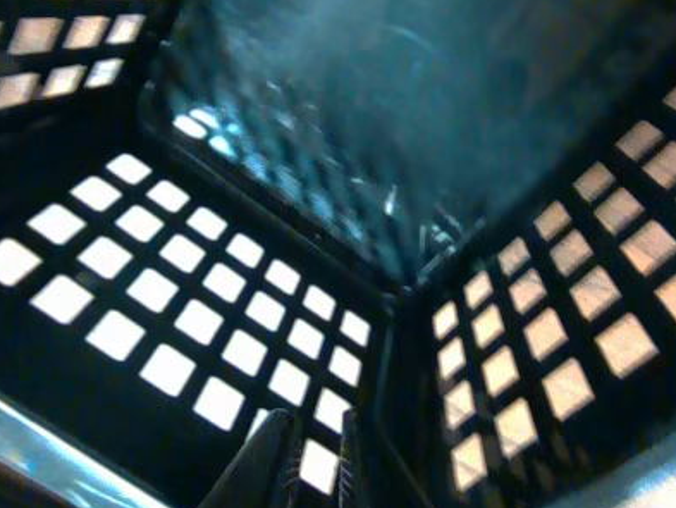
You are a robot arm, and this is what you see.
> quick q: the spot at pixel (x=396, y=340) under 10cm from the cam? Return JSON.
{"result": false}
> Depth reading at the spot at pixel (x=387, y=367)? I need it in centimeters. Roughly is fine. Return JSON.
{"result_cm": 16}
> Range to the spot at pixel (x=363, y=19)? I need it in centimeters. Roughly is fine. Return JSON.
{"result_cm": 14}
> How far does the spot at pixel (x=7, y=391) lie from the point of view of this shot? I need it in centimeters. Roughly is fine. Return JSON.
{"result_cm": 9}
